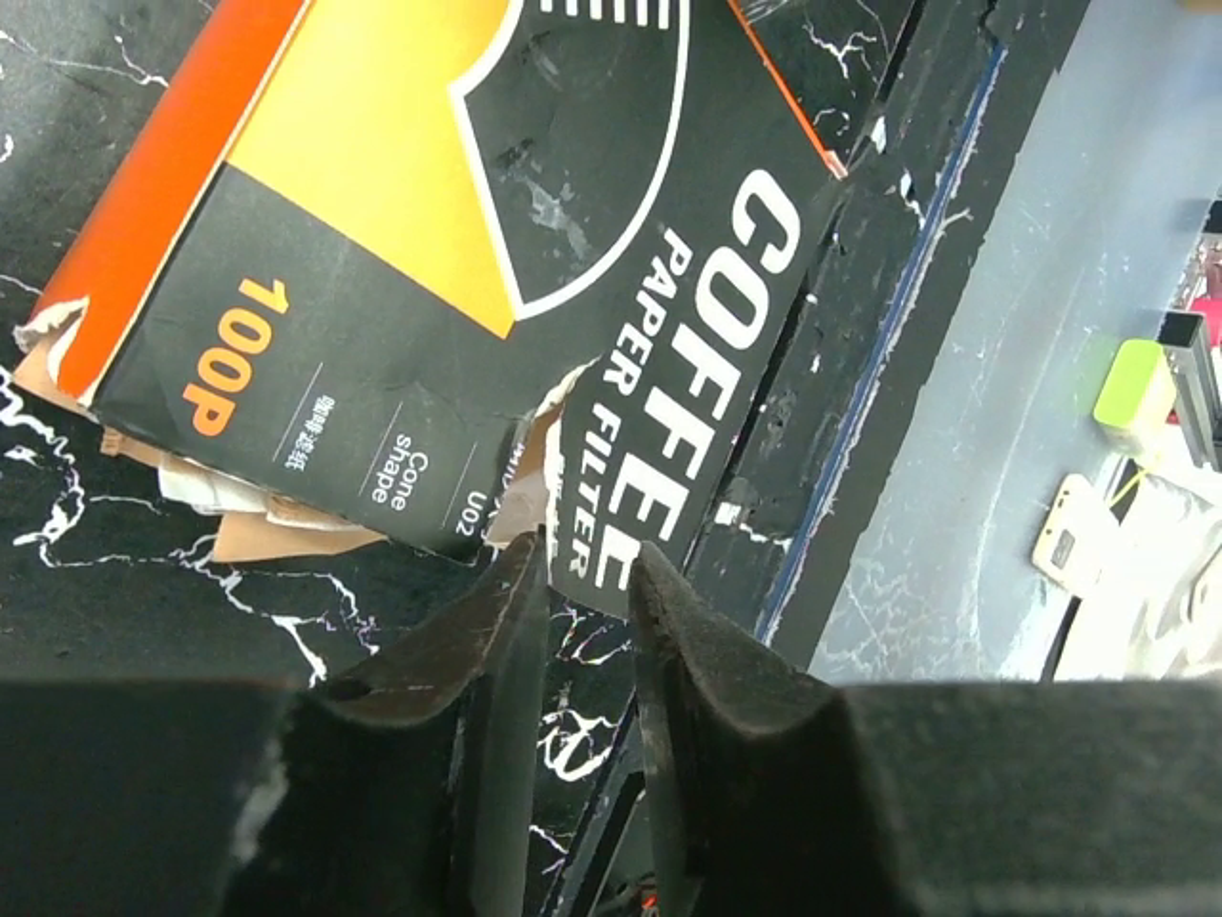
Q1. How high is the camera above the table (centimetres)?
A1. approx. 17.7cm

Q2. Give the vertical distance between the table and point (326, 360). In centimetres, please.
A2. approx. 5.8cm

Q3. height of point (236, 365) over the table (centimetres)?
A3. approx. 5.7cm

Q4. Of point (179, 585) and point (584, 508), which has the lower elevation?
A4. point (179, 585)

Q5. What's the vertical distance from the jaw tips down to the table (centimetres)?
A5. approx. 7.5cm

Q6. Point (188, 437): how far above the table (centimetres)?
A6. approx. 5.7cm

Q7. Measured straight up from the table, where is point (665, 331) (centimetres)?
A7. approx. 5.8cm

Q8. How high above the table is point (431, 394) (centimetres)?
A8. approx. 5.8cm

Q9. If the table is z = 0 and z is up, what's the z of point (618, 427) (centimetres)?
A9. approx. 5.8cm

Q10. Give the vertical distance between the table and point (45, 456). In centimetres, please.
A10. approx. 0.0cm

